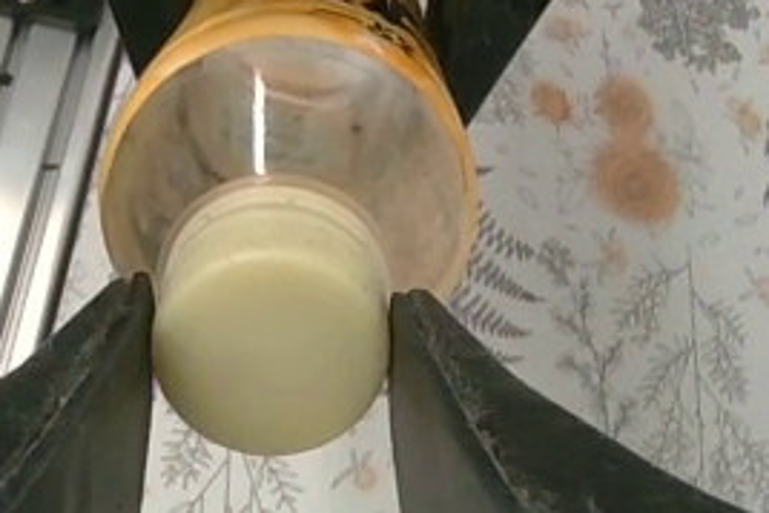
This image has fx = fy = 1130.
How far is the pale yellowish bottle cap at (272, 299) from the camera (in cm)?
14.6
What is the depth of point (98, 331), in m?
0.124
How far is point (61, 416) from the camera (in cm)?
9.7
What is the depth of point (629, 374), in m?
0.505
